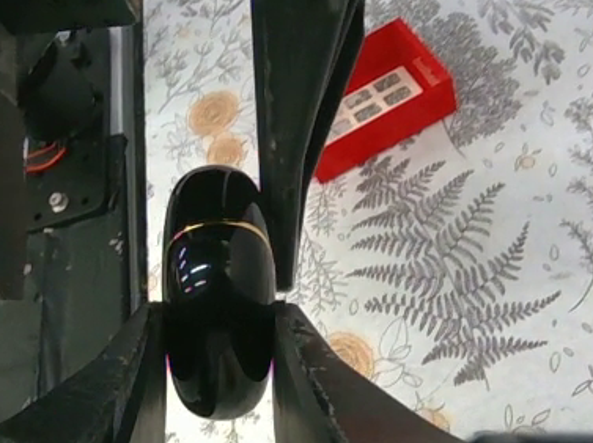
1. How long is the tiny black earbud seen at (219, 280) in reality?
5.3 centimeters
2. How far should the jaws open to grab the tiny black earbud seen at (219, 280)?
2.1 centimeters
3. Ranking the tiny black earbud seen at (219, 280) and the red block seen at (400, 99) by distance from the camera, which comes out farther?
the red block
